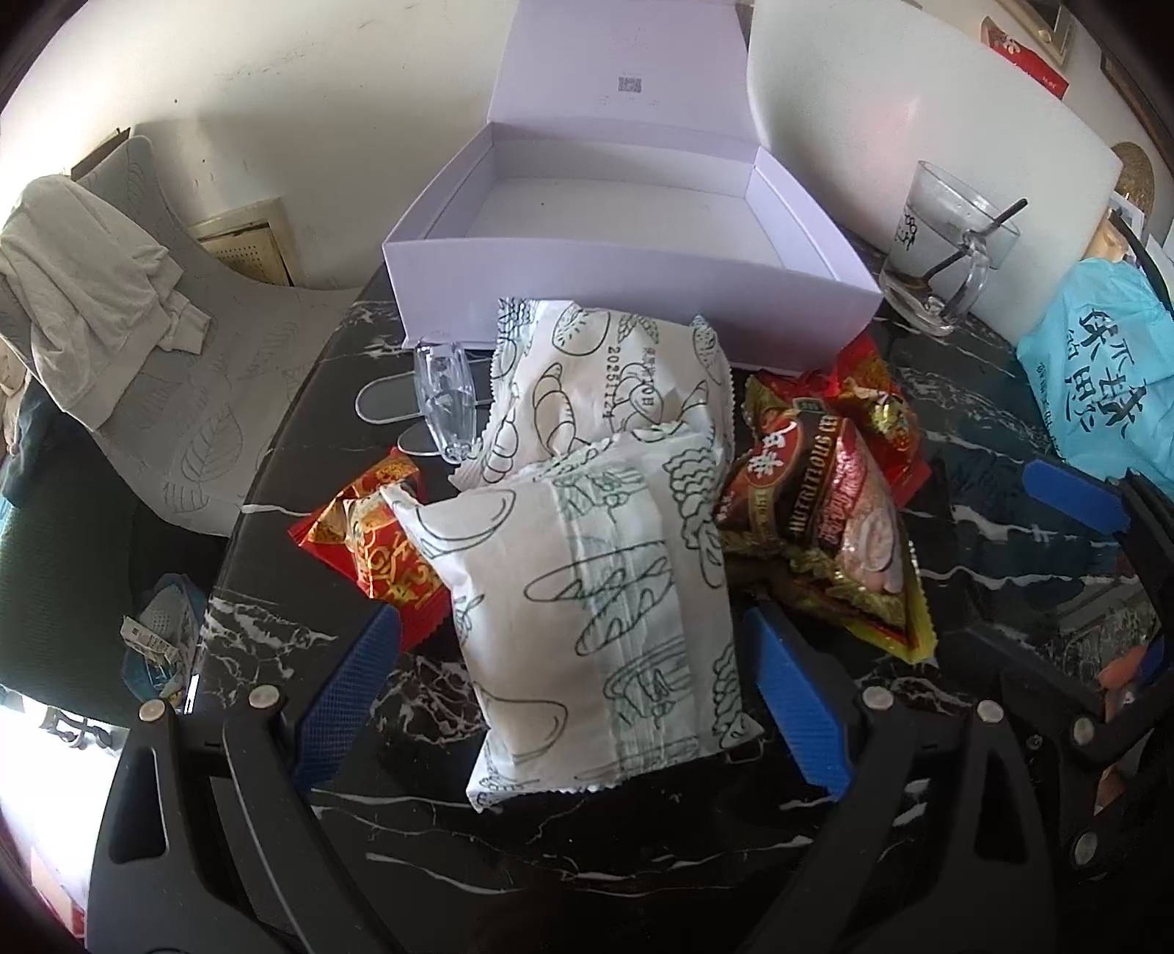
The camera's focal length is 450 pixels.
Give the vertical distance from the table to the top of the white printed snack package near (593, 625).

It reaches 63 mm.

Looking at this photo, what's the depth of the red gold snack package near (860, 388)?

Close to 162 mm.

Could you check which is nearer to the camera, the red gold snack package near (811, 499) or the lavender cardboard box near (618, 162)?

It's the red gold snack package.

